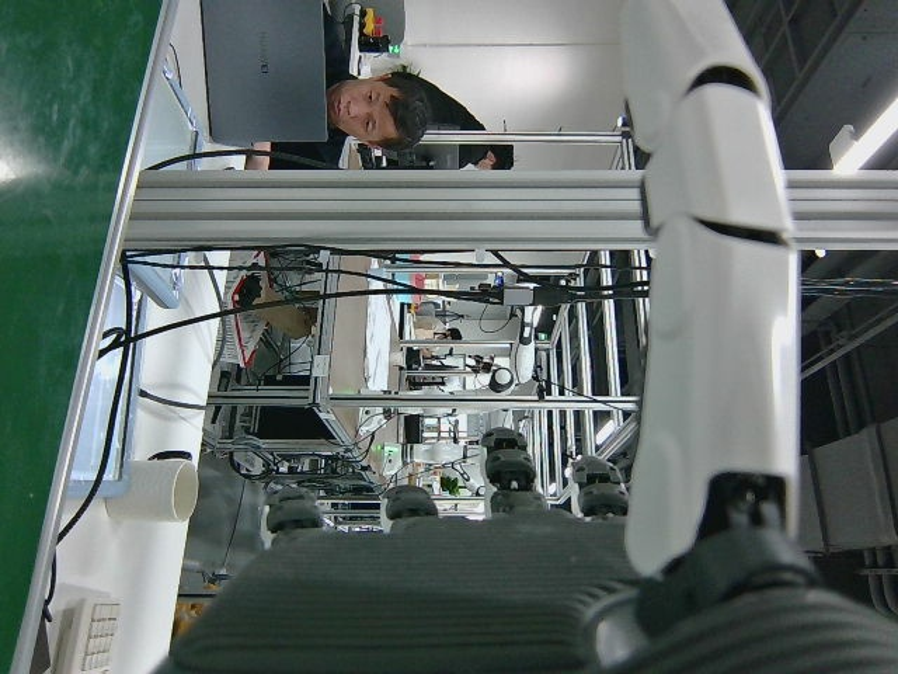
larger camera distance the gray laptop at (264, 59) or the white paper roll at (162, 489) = gray laptop
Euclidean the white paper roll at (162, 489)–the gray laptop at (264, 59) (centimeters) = 78
